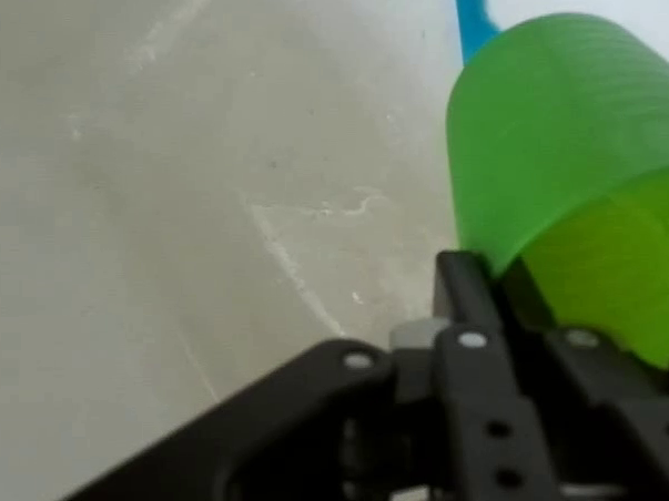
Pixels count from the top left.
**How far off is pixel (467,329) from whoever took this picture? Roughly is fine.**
Somewhere near 13 centimeters.

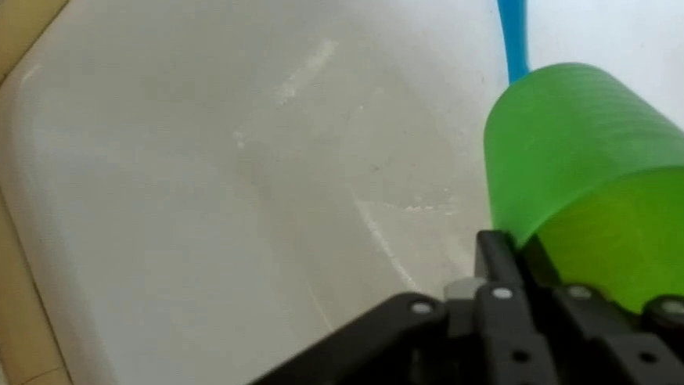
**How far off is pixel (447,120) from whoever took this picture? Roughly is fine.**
Somewhere near 41 centimeters.

